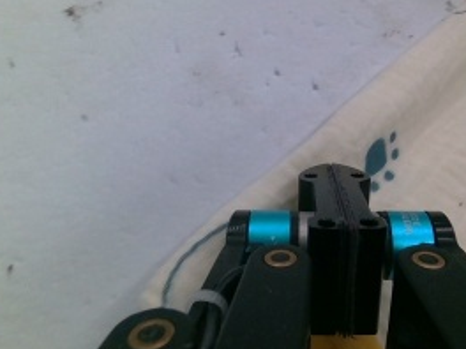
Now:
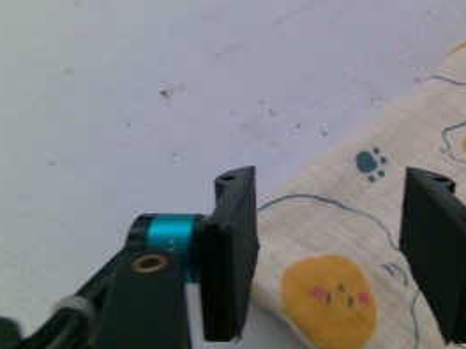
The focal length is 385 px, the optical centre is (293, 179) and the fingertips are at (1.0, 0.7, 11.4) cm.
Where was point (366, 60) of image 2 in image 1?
out of view
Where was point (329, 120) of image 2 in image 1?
[323, 65]
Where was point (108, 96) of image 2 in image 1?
out of view
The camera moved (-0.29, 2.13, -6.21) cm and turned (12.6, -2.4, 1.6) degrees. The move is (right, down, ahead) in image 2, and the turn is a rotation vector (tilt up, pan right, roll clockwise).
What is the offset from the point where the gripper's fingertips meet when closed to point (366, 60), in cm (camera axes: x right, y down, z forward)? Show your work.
In image 1: out of view, so can't triangulate
Depth: about 23.7 cm
Right of the camera = (x - centre x) * depth / focal length = (366 - 293) * 23.7 / 385 = 4.5 cm
Down from the camera = (y - centre y) * depth / focal length = (60 - 179) * 23.7 / 385 = -7.3 cm
From the fingertips = (right, down, depth) - fingertips = (4.5, -7.3, 23.7) - (1.0, 0.7, 11.4) = (3.5, -8.0, 12.3) cm
If I closed now, would that point be between the fingertips? no
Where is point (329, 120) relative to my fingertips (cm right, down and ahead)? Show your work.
In image 1: (323, 65)
Lens distortion: small
Without the rotation = (323, 65) rotated by (-12.6, 2.4, -1.6) degrees = (336, 152)
Parallax in y = 152 - 120 = 32 px
Pixels from centre = 152 - 179 = -27 px
Depth = (focal length * move down - pixels from centre * move ahead) / parallax = (385 * 2.13 - (-27) * (-6.21)) / 32 = (820.05 - 167.67) / 32 = 652.38 / 32 = 20.4 cm
Right of the camera = (x - centre x) * depth / focal length = (329 - 293) * 20.4 / 385 = 1.9 cm
Down from the camera = (y - centre y) * depth / focal length = (120 - 179) * 20.4 / 385 = -3.1 cm
From the fingertips = (right, down, depth) - fingertips = (1.9, -3.1, 20.4) - (1.0, 0.7, 11.4) = (0.9, -3.8, 9.0) cm
If I closed now, would that point be between the fingertips? no
